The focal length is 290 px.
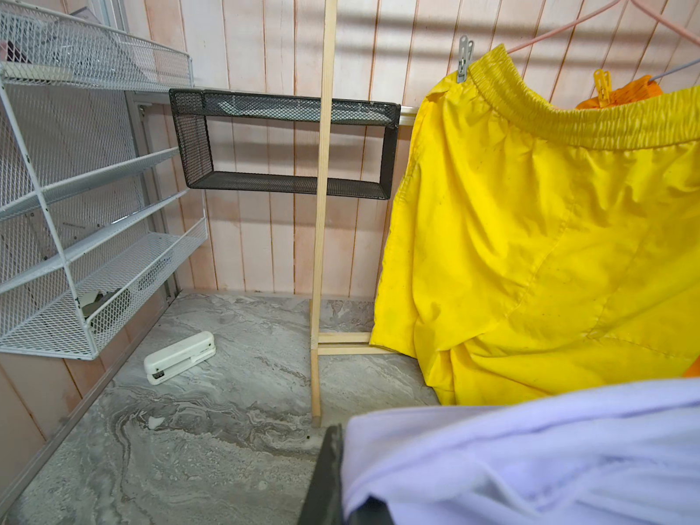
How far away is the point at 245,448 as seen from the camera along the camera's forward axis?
1.236 feet

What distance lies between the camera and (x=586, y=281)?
1.171ft

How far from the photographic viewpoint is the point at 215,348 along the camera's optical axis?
520mm

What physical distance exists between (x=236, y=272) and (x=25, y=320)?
1.220ft

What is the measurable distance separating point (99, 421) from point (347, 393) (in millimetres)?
346

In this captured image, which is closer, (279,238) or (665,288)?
(665,288)

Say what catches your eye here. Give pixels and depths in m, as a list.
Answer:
- grey clothespin (465,58): 0.433 m

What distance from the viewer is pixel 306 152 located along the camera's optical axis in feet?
1.87

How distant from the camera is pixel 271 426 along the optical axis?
0.41 m

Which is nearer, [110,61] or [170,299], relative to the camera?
[110,61]

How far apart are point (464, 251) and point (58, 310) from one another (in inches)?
21.59

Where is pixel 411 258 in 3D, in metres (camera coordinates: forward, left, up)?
(0.531, -0.110, 0.006)

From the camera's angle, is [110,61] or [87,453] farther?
[110,61]

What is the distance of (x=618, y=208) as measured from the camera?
13.56 inches

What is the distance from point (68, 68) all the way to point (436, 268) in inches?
20.93

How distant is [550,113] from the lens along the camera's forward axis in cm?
35.0

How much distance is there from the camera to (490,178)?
45.2 centimetres

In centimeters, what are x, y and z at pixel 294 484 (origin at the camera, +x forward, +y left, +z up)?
(34.6, 6.7, -24.9)
